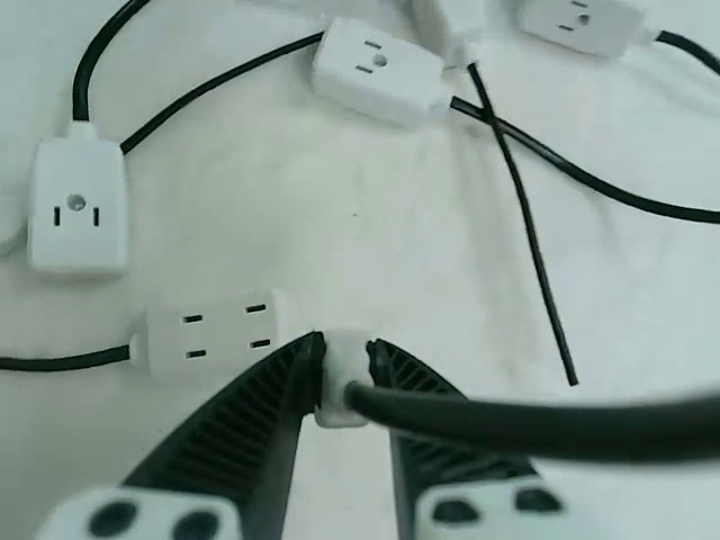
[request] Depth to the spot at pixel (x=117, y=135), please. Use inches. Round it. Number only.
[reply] 8
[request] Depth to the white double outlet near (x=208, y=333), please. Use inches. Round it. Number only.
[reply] 7
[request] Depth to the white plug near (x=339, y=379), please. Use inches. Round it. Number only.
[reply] 5
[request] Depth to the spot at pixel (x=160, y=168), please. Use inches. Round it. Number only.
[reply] 8
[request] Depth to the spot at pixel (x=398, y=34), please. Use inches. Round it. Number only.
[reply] 9
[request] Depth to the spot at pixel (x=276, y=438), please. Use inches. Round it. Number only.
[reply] 4
